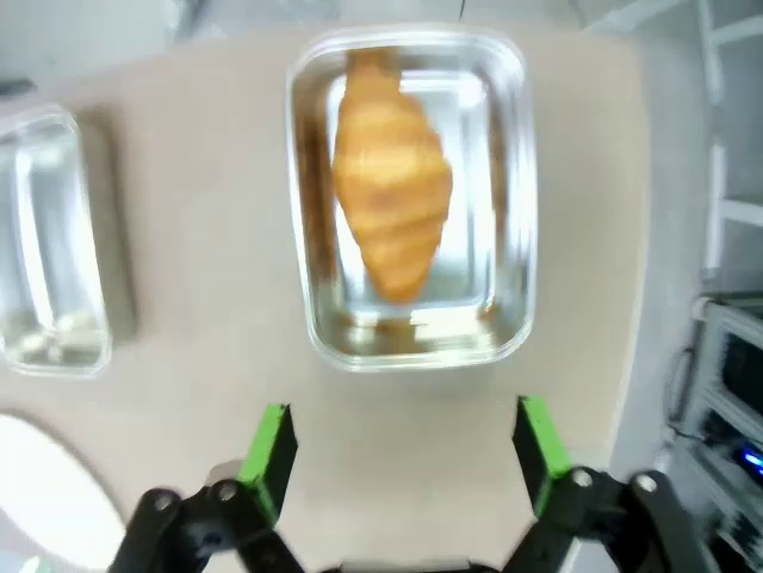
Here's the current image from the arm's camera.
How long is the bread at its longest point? about 0.128 m
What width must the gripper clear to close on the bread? about 0.065 m
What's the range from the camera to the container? about 0.268 m
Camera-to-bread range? about 0.225 m
